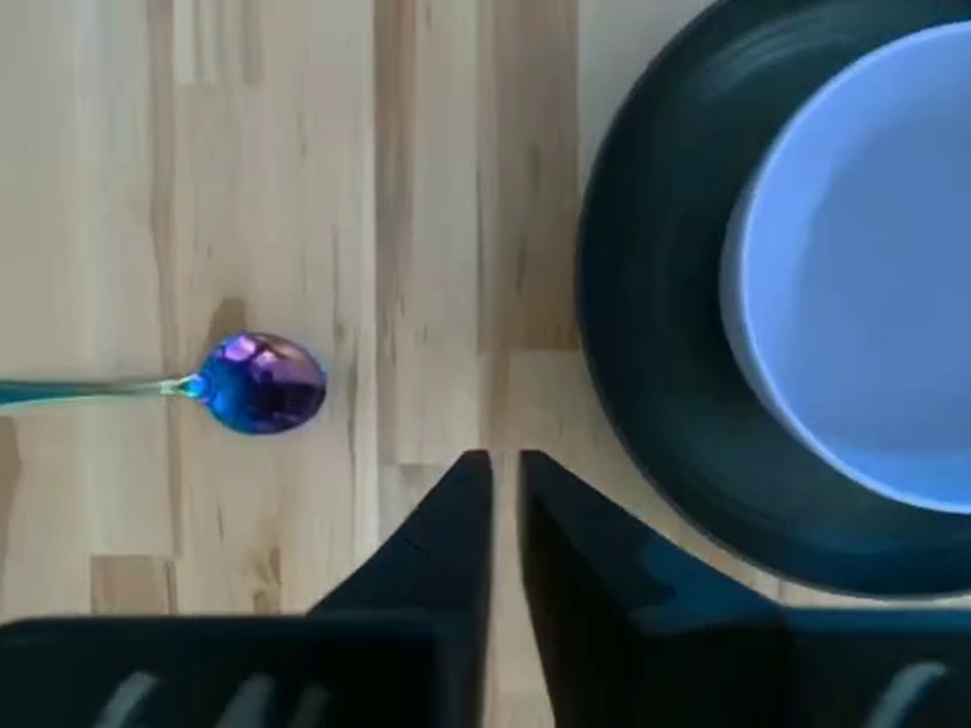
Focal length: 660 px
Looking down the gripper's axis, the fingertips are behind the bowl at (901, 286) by 157 mm.
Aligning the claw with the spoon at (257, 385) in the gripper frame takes 90 mm left and 49 mm down.
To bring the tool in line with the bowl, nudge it right.
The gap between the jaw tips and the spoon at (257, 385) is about 189 mm.
